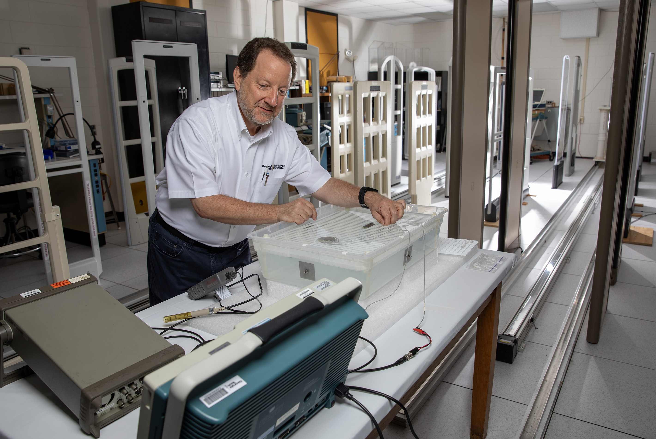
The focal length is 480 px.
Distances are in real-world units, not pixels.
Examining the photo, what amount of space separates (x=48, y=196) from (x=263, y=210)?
1.36 metres

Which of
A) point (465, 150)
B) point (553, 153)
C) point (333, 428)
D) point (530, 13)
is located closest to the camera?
point (333, 428)

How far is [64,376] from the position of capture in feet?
2.74

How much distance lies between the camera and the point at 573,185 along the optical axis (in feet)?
20.5

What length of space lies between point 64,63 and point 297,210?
2.78m

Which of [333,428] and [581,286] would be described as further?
[581,286]

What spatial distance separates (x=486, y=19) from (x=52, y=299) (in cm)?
259

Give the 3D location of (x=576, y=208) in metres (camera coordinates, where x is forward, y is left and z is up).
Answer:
(5.13, -2.65, 0.11)

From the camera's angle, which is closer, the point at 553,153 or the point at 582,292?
the point at 582,292

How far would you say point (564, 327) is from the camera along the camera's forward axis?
259 centimetres

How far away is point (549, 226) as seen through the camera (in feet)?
14.5

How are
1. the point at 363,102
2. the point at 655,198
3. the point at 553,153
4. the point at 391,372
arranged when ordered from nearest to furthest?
the point at 391,372 < the point at 363,102 < the point at 655,198 < the point at 553,153

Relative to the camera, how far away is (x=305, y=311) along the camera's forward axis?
733mm

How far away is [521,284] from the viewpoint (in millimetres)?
3184

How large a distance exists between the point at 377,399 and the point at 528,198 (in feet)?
17.1

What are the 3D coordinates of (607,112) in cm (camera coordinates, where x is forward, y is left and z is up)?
(720, -419, 161)

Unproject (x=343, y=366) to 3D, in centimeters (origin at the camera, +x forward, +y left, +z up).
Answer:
(90, -3, -28)

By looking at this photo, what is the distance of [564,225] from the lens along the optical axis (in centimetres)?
454

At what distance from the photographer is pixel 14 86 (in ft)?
13.1

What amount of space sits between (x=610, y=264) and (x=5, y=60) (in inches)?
120

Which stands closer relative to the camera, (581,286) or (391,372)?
(391,372)

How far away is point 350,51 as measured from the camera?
814 cm

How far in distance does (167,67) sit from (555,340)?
13.9ft
